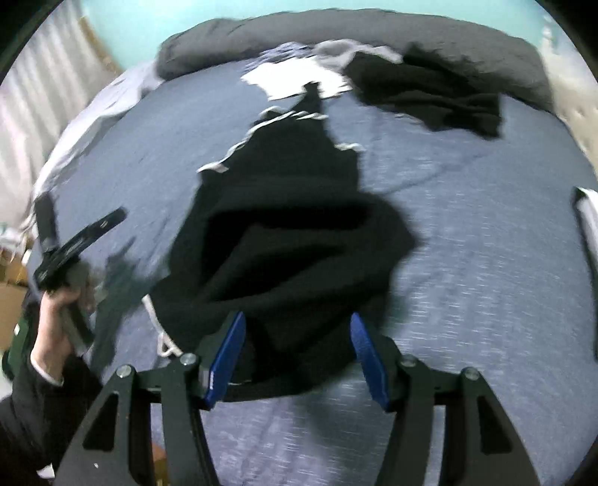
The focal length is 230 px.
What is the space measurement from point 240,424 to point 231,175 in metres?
0.31

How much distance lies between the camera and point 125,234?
348mm

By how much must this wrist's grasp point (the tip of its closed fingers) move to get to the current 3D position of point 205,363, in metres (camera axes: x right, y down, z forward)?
(-0.036, 0.004, -0.055)

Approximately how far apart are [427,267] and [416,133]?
27.7 cm

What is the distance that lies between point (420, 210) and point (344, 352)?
0.707 ft

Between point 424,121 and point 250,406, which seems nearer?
point 250,406

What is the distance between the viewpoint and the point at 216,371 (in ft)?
0.24

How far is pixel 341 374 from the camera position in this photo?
207 millimetres

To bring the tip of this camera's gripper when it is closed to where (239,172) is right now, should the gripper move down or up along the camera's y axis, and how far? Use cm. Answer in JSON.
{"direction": "up", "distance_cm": 15.1}

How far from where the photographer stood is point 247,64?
626 millimetres

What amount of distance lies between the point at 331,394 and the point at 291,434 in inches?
2.40

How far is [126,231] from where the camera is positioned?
350mm

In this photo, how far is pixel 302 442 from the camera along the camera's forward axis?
177 millimetres

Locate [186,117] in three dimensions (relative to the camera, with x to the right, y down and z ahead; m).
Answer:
(-0.318, -0.396, 0.507)

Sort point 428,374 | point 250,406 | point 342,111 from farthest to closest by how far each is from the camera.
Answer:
point 342,111
point 250,406
point 428,374

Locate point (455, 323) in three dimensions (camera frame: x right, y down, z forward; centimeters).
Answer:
(18.2, 7.8, 21.2)

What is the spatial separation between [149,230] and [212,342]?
13.77 inches

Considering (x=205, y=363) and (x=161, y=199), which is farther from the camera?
(x=161, y=199)

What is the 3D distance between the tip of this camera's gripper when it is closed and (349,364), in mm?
118

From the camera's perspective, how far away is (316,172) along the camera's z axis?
267mm

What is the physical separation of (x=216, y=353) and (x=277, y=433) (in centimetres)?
17.6

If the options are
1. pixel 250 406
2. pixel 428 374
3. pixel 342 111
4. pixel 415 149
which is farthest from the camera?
pixel 342 111

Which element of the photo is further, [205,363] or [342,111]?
[342,111]

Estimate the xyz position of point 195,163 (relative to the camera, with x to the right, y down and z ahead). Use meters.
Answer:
(-0.202, -0.182, 0.391)

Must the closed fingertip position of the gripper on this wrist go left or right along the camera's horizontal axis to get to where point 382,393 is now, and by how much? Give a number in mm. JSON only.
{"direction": "right", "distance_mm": 28}

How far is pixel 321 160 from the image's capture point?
0.902 ft

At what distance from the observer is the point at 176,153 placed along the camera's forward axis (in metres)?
0.42
